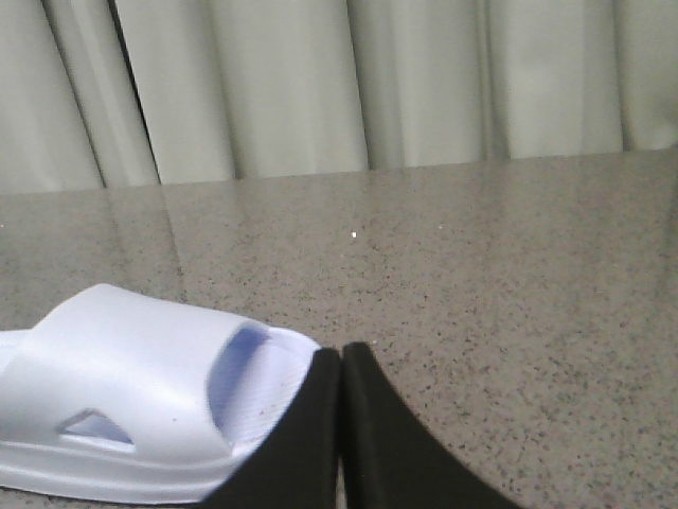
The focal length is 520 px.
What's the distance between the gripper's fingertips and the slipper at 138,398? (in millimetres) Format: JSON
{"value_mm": 117}

